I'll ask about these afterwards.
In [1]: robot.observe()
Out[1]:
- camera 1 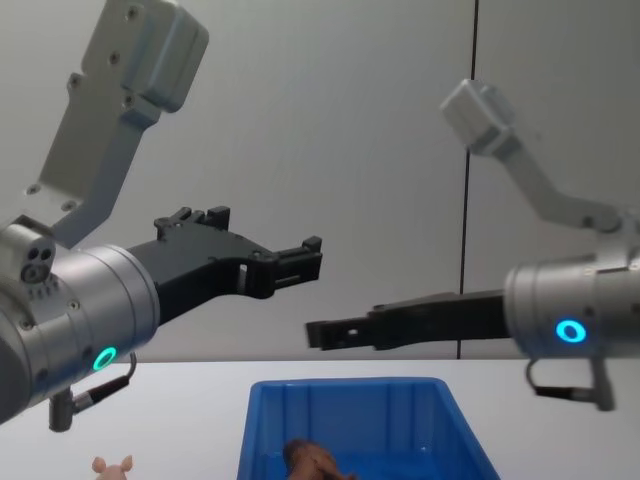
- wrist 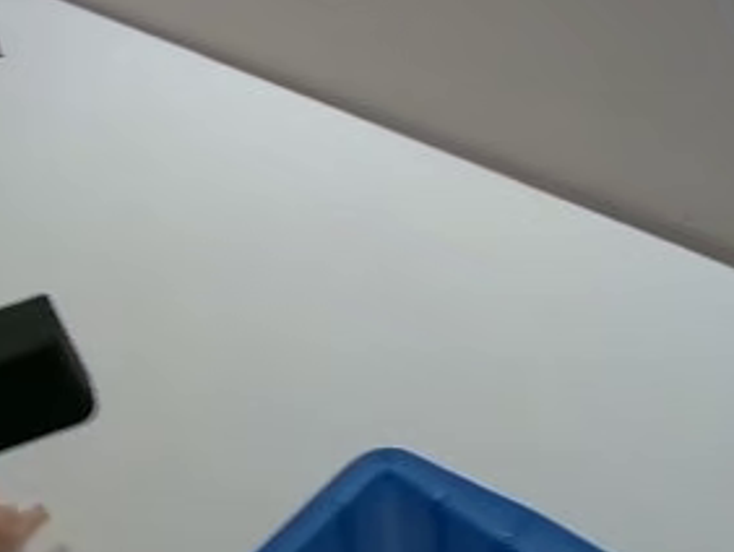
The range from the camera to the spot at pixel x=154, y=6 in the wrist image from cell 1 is 0.70 metres.
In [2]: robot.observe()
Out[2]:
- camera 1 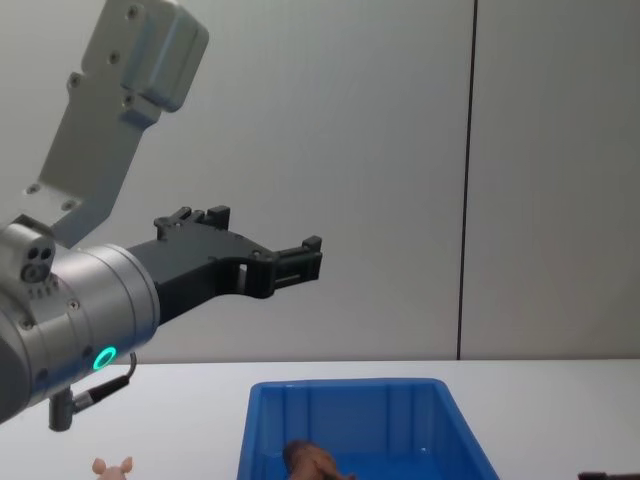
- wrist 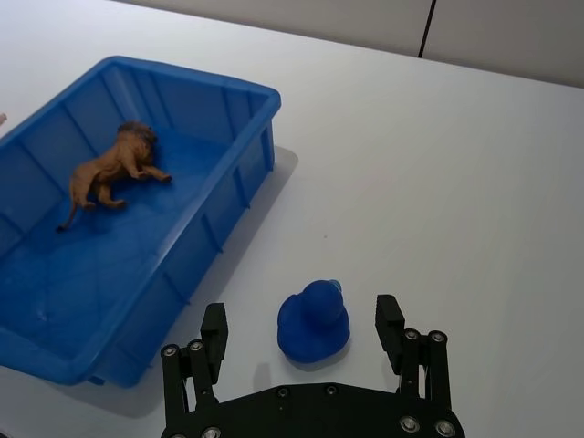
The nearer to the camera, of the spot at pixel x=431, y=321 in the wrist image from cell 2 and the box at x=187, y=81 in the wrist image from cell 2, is the spot at pixel x=431, y=321 in the wrist image from cell 2.
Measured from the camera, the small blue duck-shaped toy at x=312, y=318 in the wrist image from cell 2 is 0.21 metres away.
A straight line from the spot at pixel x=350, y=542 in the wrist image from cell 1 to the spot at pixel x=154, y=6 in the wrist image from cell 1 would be 0.49 metres long.
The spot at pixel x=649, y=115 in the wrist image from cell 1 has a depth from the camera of 0.48 metres.
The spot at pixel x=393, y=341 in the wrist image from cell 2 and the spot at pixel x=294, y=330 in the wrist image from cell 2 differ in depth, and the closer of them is the spot at pixel x=393, y=341 in the wrist image from cell 2.
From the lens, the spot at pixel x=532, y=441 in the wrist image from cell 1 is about 0.40 metres away.
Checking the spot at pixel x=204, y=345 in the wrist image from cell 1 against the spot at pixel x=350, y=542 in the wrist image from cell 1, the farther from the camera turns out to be the spot at pixel x=204, y=345 in the wrist image from cell 1.
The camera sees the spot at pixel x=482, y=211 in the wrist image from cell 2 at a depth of 0.30 metres.
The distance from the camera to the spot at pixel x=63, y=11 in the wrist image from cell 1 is 0.72 metres.
